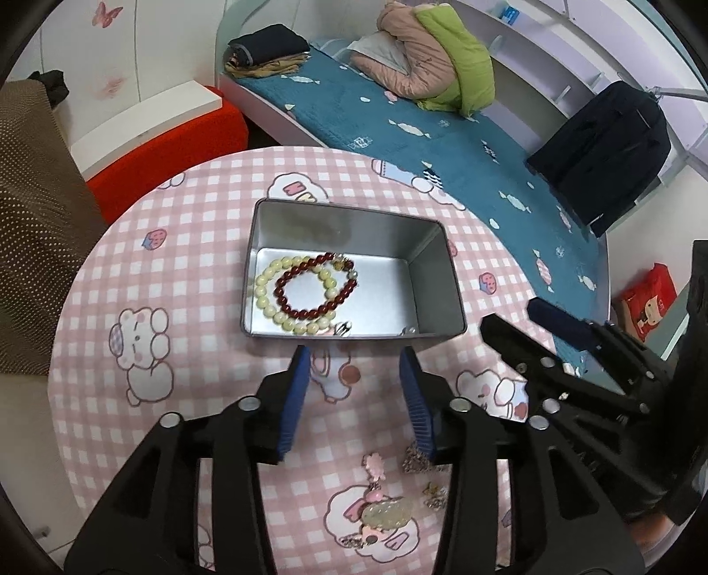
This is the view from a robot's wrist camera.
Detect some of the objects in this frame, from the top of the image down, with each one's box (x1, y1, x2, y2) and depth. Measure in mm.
1. gray metal box: [241, 199, 467, 341], 252 mm
2. dark red bead bracelet: [273, 252, 358, 321], 236 mm
3. pink flower charm: [363, 452, 385, 482], 177 mm

